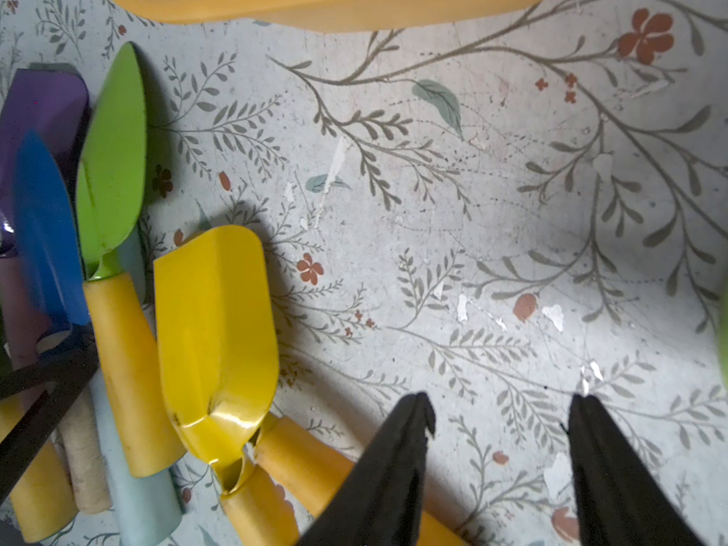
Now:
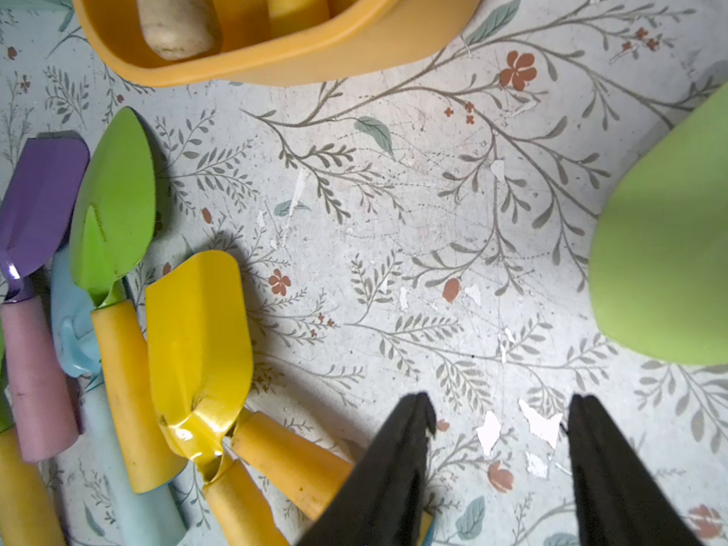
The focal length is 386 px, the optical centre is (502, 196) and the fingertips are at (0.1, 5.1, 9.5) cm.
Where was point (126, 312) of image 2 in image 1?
[123, 287]
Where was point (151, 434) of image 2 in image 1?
[151, 420]
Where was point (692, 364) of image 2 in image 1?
out of view
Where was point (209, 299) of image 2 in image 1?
[228, 283]
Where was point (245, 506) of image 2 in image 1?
[267, 520]
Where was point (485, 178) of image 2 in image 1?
[584, 176]
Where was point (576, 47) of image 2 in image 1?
out of view
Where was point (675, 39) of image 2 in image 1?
out of view
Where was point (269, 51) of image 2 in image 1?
out of view
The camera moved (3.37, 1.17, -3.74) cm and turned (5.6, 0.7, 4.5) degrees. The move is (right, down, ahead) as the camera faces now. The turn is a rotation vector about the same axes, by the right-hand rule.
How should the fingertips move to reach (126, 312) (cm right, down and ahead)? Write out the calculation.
Match in image 1: (123, 287)
Lens distortion: small
With the camera's turn undone = (123, 287) rotated by (-5.6, -0.7, -4.5) degrees = (111, 361)
Disparity in y = 361 - 312 = 49 px
Pixels from centre = 361 - 196 = 165 px
Depth = (focal length * move down - pixels from centre * move ahead) / disparity = (386 * 1.17 - 165 * (-3.74)) / 49 = (451.62 - (-617.1)) / 49 = 1068.72 / 49 = 21.8 cm
Right of the camera ≈ -21.2 cm
Down from the camera ≈ 6.2 cm
From the fingertips = (right, down, depth) - fingertips = (-21.2, 6.2, 21.8) - (0.1, 5.1, 9.5) = (-21.3, 1.1, 12.3) cm
Between the fingers? no
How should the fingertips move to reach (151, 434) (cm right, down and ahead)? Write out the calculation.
Match in image 1: (151, 420)
Lens distortion: small
With the camera's turn undone = (151, 420) rotated by (-5.6, -0.7, -4.5) degrees = (139, 507)
Disparity in y = 507 - 434 = 73 px
Pixels from centre = 507 - 196 = 311 px
Depth = (focal length * move down - pixels from centre * move ahead) / disparity = (386 * 1.17 - 311 * (-3.74)) / 73 = (451.62 - (-1163.14)) / 73 = 1614.76 / 73 = 22.1 cm
Right of the camera ≈ -20.1 cm
Down from the camera ≈ 12.8 cm
From the fingertips = (right, down, depth) - fingertips = (-20.1, 12.8, 22.1) - (0.1, 5.1, 9.5) = (-20.2, 7.7, 12.6) cm
Between the fingers? no
